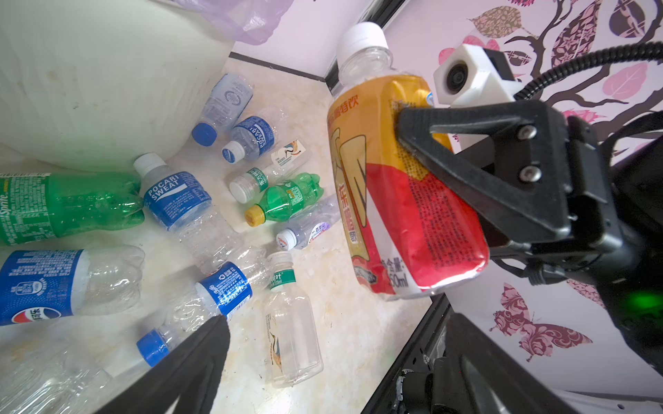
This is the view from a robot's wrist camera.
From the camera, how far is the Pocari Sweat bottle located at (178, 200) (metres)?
About 0.278 metres
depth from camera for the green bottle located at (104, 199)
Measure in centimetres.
About 24.1 centimetres
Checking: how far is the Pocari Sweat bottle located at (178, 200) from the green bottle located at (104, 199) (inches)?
About 2.5 inches
